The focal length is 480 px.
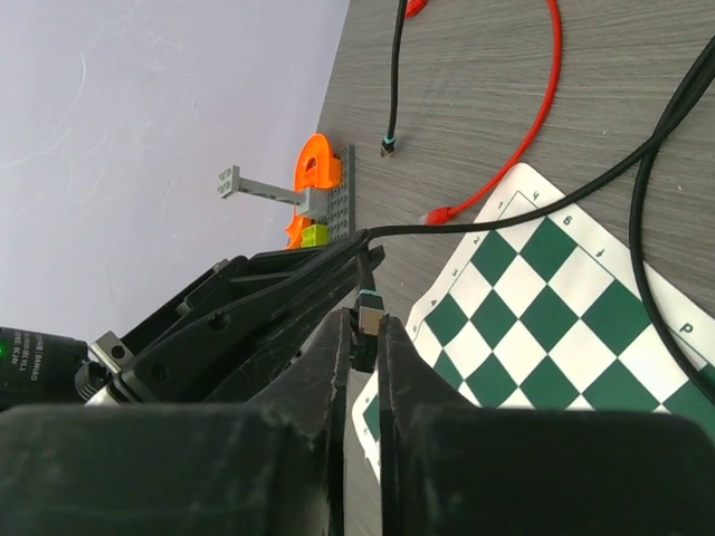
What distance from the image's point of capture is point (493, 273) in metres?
0.40

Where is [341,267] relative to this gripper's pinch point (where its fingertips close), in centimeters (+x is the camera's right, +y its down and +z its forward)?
(-1.1, -1.8, 8.5)

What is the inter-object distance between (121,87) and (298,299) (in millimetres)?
555

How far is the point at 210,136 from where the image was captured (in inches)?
28.08

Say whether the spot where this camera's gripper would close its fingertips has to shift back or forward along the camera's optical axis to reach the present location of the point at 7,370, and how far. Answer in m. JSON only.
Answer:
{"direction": "forward", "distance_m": 0.091}

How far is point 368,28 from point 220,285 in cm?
49.6

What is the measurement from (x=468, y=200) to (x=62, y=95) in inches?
20.72

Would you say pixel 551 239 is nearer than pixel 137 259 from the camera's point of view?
Yes

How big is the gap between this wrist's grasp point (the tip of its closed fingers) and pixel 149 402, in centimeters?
11.7

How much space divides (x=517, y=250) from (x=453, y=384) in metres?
0.13

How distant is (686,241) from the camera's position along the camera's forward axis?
11.05 inches

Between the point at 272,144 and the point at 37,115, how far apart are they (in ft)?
0.99

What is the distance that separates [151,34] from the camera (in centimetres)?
63.6

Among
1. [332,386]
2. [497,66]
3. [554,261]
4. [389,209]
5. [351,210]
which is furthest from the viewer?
[351,210]

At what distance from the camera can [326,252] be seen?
23.5 cm

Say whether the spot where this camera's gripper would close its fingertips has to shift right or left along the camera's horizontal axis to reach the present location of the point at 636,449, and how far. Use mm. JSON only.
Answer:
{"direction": "right", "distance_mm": 16}

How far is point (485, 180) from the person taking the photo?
16.63 inches

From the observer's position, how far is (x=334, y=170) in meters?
0.62

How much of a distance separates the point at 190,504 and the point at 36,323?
783 millimetres

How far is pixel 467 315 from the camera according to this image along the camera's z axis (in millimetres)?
421

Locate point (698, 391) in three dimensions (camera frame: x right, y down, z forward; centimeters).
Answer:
(19.4, 7.0, 26.4)

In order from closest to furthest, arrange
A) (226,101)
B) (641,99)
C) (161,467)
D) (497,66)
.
(161,467) < (641,99) < (497,66) < (226,101)

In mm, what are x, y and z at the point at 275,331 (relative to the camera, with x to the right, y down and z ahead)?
(-39, 30, 230)

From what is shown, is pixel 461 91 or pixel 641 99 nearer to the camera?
pixel 641 99

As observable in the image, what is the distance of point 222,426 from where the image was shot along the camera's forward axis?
1.51 inches

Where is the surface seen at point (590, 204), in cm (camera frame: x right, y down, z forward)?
(16.6, -4.5, 33.6)

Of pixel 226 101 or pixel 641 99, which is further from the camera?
pixel 226 101
